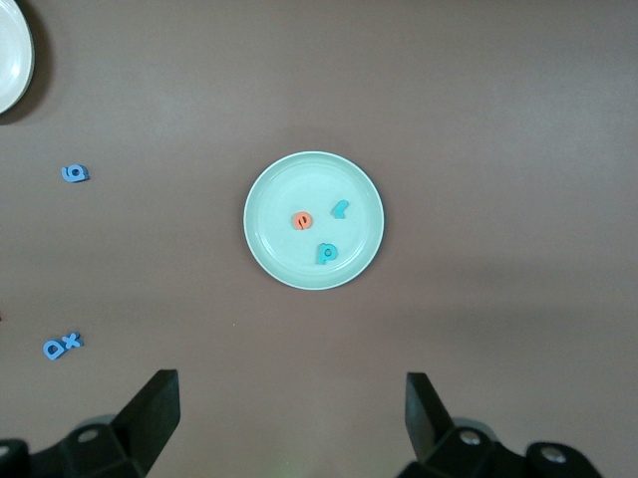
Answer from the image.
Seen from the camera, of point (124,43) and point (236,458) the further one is point (236,458).
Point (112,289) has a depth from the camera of 23.8 inches.
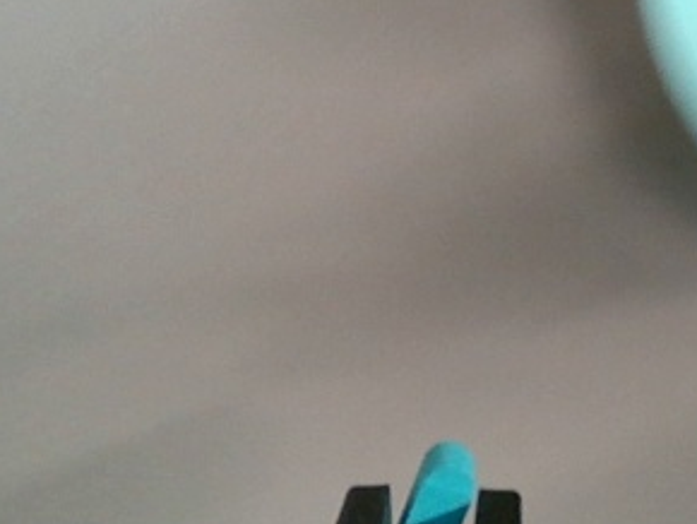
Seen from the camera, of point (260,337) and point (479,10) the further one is point (260,337).
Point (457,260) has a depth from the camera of 10.3 inches.
